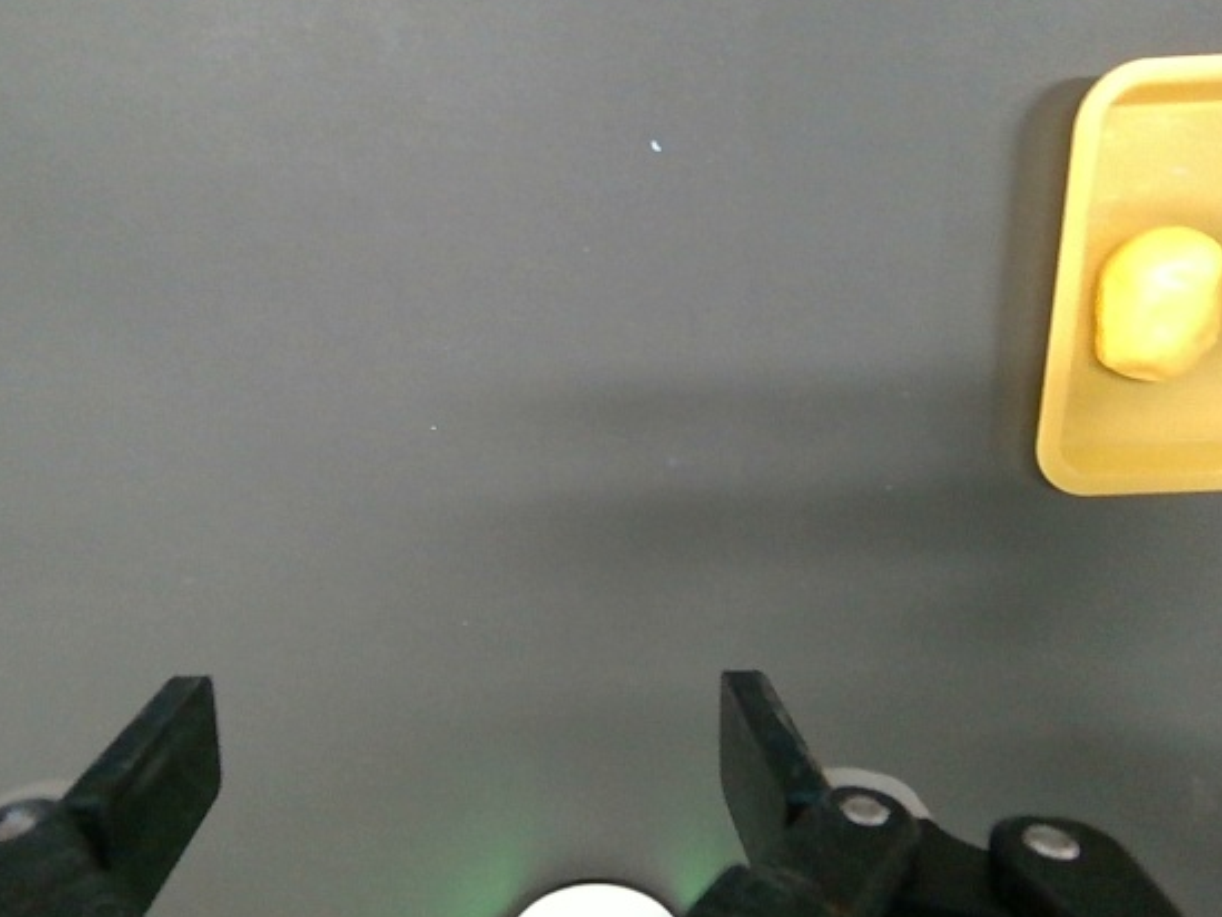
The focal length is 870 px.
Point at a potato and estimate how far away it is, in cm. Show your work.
Position in the image: (1158, 301)
Endpoints: (1160, 228), (1160, 381)
Span in pixels = 381 - 228 = 153 px
Real span: about 9.3 cm
Distance = focal length * real span / span in pixels = 870 * 9.3 / 153 = 52.9 cm
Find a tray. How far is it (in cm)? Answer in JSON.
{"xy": [1087, 464], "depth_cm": 56.4}
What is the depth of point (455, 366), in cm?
56.4
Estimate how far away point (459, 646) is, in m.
0.619
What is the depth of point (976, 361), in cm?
56.0
